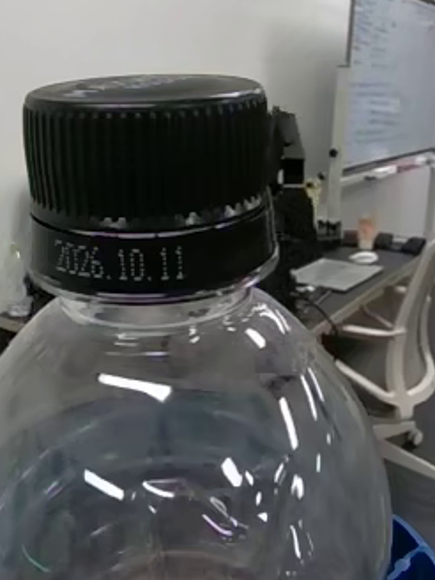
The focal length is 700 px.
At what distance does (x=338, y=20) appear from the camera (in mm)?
3681

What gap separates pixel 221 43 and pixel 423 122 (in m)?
1.930

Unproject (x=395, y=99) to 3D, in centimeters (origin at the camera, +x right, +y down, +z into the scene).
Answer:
(93.3, -100.3, 373.3)

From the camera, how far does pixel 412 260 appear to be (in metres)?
2.665

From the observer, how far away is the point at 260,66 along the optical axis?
9.982 feet

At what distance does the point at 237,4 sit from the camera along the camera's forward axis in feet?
9.216

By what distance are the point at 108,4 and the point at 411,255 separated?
1451 mm

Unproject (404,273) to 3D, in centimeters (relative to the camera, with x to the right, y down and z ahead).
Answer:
(66.3, -6.0, 253.3)

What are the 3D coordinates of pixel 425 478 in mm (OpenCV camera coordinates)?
(736, 670, 2515)

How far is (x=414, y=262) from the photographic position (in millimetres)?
2611

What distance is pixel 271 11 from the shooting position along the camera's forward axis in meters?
3.049

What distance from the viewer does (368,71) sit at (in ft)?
10.936

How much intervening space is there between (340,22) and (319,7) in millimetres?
301

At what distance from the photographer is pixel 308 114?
3528 mm

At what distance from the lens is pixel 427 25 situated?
12.957 feet

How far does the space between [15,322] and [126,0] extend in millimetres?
1107

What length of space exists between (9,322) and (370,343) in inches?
50.44

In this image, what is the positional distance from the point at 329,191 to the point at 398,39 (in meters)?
1.085
